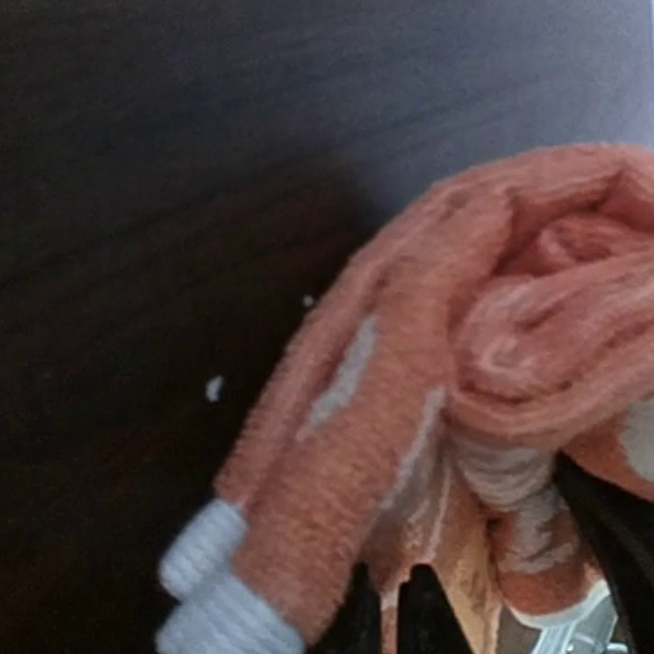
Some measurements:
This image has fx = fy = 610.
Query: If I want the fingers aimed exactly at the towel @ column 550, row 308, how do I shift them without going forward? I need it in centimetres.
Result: right by 2.3 cm and up by 4.8 cm
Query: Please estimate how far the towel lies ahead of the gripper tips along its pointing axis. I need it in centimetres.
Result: around 1.2 cm
